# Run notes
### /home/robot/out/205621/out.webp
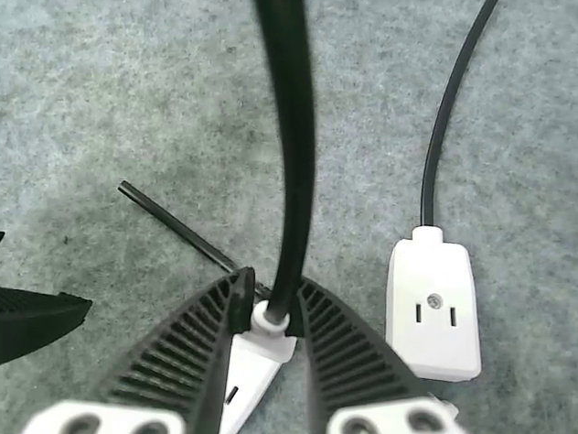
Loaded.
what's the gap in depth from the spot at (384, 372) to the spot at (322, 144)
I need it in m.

by 0.109 m

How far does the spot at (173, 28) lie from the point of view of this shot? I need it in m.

Looks like 0.227 m.

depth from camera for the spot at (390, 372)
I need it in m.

Somewhere near 0.087 m.

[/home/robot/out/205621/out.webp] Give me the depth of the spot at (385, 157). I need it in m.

I'd say 0.191 m.

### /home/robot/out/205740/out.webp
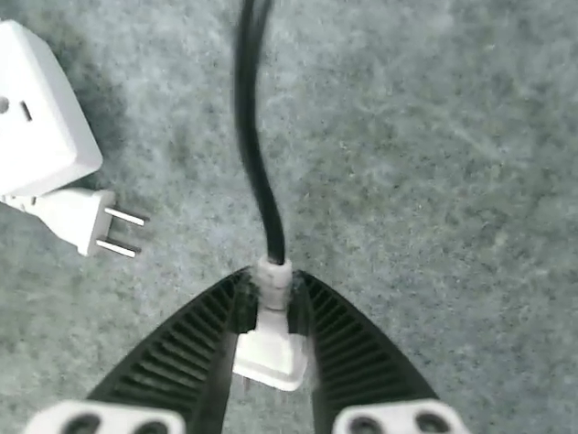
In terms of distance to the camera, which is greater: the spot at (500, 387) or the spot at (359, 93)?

It's the spot at (500, 387).

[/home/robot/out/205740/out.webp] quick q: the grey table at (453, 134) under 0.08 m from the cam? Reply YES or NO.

NO

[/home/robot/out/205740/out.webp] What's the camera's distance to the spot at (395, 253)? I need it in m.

Roughly 0.155 m from the viewpoint.

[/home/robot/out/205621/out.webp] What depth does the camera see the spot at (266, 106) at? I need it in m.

0.206 m or so.

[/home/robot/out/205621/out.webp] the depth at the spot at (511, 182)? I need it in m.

It's about 0.182 m away.

